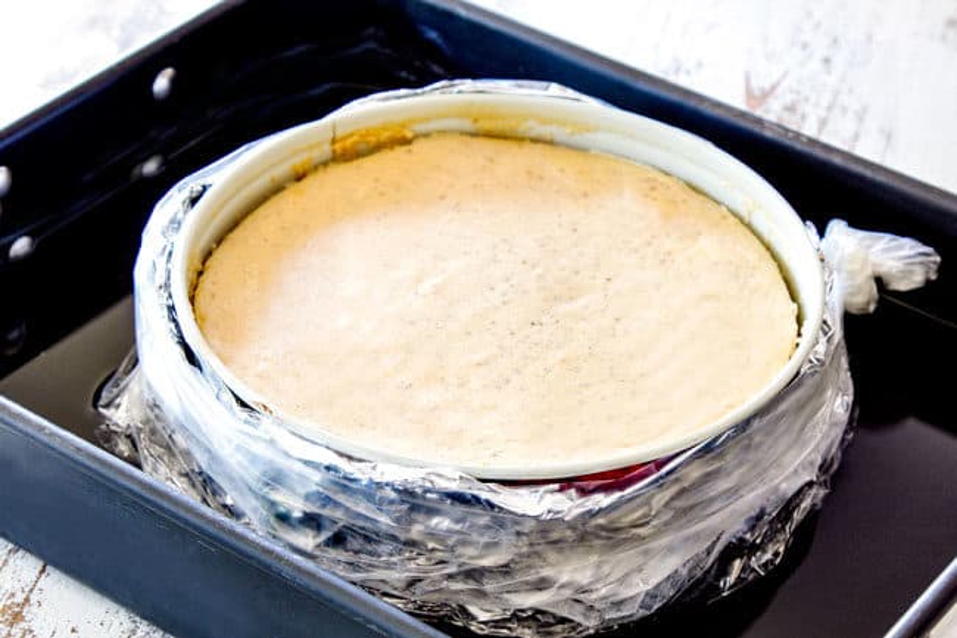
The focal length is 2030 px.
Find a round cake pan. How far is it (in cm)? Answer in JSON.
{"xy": [499, 123], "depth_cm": 79.9}
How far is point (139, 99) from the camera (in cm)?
80.8
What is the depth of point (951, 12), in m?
1.017
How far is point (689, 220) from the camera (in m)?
0.768
